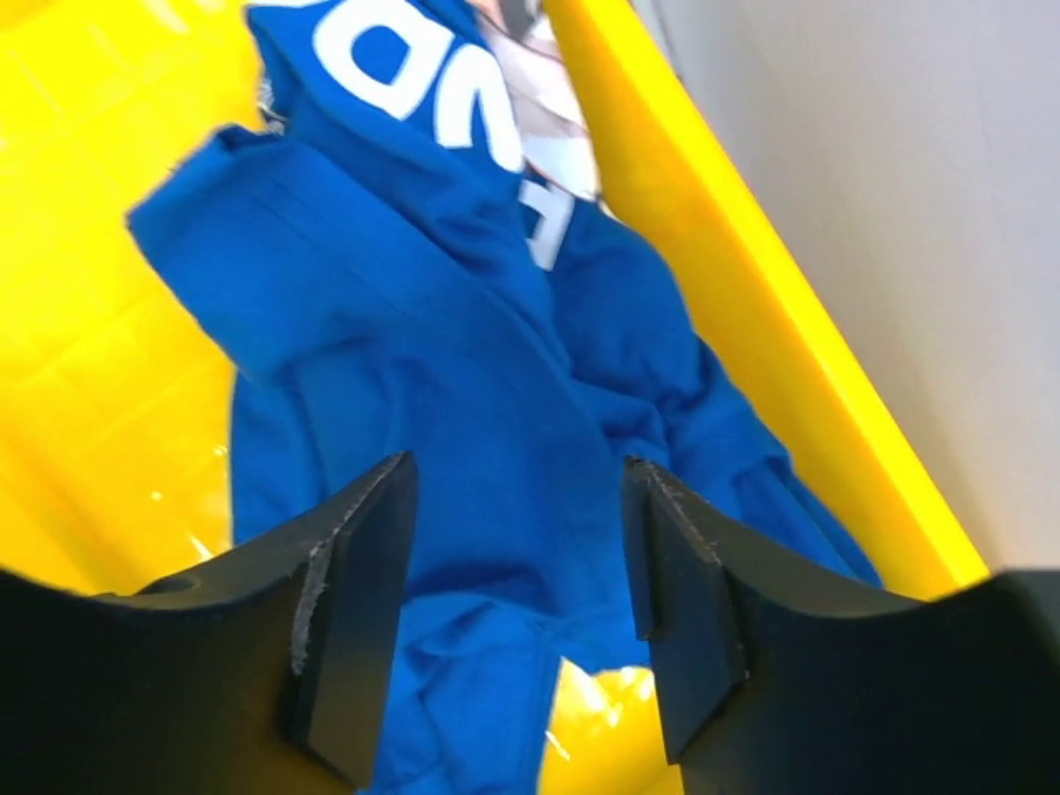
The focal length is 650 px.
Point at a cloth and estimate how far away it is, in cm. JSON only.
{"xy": [348, 249], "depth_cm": 15.7}
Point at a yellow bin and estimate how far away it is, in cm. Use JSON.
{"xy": [120, 83], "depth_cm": 20.8}
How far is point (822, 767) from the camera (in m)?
0.06
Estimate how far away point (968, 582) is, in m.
0.21
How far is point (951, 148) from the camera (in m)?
0.17
